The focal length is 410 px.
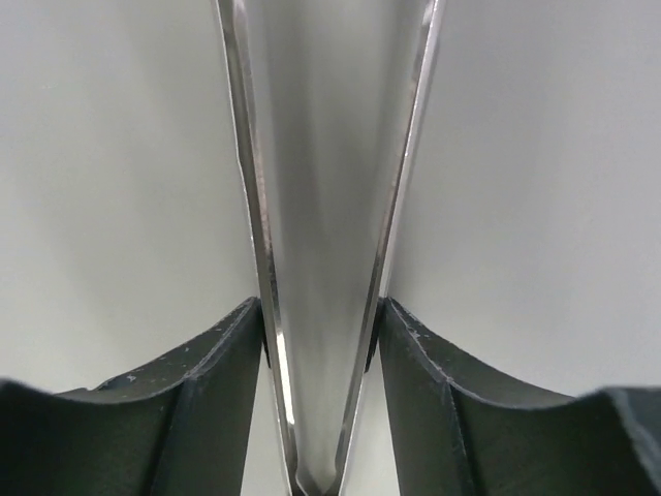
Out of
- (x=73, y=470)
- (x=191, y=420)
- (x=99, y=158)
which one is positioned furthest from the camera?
(x=99, y=158)

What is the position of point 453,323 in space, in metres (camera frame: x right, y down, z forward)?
(0.047, 0.027, 0.153)

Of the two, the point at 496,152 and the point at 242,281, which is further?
the point at 242,281

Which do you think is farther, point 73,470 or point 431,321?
point 431,321

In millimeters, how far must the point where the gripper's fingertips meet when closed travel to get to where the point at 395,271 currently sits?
30

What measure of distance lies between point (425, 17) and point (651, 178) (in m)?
0.09

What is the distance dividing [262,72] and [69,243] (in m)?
0.10

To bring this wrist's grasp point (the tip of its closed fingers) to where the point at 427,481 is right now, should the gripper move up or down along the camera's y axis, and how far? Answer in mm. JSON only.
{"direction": "down", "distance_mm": 26}

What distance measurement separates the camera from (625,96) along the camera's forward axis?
12.7 centimetres

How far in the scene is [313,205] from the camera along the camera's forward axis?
0.473 feet

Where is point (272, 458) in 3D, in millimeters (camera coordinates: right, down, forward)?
(-26, 92, 178)

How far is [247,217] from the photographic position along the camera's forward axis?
5.79 inches

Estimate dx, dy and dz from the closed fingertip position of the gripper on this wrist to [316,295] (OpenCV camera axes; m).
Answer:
(-0.002, -0.004, 0.005)

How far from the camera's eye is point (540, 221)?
140 millimetres

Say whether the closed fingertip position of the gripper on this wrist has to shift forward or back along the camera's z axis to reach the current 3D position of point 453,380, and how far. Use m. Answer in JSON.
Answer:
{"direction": "back", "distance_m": 0.073}

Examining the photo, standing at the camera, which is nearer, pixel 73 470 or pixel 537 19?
pixel 73 470

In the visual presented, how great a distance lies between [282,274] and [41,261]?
3.81 inches

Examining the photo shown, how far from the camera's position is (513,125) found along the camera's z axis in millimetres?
132

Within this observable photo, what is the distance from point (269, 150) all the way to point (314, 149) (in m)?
0.02

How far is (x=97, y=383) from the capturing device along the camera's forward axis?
17.4cm

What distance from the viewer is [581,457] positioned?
3.8cm

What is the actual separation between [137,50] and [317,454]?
171 millimetres

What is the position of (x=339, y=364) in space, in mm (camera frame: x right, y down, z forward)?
(3, 45, 161)

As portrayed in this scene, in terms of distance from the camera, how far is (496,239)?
14.3 centimetres

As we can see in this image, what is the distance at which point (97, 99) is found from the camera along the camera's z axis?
0.14 metres

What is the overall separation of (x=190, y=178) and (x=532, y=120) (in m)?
0.12

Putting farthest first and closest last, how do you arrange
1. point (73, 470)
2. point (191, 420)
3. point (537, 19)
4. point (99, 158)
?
point (99, 158), point (537, 19), point (191, 420), point (73, 470)
